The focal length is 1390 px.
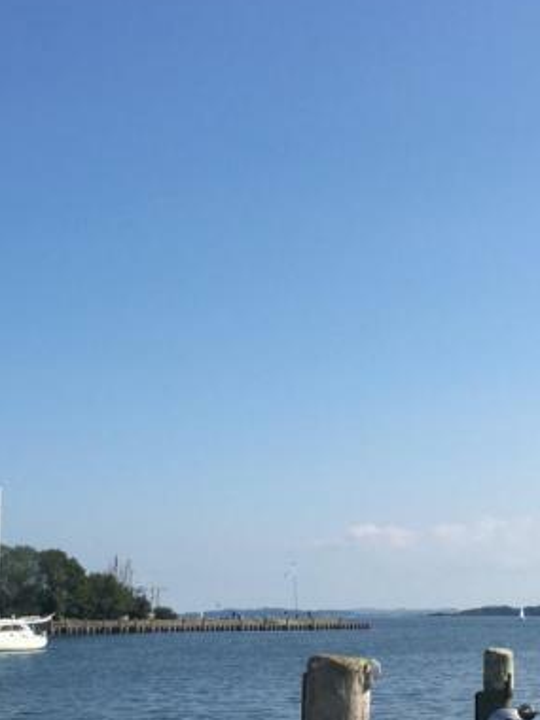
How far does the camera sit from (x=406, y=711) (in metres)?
37.0

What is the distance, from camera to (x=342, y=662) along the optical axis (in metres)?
10.9

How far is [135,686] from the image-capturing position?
59765 millimetres

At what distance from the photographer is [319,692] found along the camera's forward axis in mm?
10666

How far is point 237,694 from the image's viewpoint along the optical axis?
51.5 m

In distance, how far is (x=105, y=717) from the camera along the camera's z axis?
40.0m

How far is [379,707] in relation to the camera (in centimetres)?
3841

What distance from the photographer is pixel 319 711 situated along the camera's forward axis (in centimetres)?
1069

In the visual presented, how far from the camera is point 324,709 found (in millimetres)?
10648
